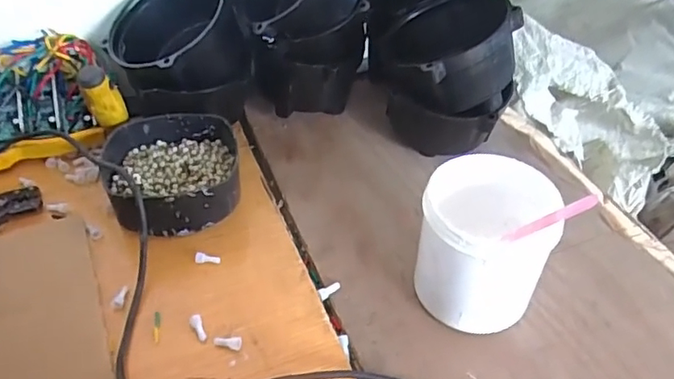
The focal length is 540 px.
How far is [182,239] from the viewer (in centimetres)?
48.0

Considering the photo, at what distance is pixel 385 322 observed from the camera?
16.98 inches

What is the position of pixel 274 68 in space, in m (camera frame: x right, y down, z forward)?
(-0.065, -0.126, 0.568)

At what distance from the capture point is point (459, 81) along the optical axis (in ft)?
1.626

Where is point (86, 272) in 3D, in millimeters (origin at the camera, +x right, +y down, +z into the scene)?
(-210, 70, 454)

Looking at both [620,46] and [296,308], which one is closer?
[296,308]

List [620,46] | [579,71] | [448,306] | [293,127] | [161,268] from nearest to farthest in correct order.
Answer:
[448,306] < [161,268] < [293,127] < [579,71] < [620,46]

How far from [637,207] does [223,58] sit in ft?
3.449

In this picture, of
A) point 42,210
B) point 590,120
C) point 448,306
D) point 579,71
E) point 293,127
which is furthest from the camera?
point 590,120

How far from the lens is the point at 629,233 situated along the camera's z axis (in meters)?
0.504

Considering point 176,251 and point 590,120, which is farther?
point 590,120

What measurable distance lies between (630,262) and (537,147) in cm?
16.7

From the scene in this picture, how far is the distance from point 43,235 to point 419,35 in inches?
16.41

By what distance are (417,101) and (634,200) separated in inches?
36.25

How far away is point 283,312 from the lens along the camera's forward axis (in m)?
0.427

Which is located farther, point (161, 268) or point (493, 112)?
point (493, 112)

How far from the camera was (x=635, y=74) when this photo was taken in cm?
136.5

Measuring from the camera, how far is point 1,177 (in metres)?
0.532

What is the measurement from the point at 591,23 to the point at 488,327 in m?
1.345

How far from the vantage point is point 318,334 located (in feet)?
1.359

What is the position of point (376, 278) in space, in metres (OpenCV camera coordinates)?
(0.034, 0.076, 0.462)

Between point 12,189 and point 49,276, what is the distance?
11.8cm

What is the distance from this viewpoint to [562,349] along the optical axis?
0.414m
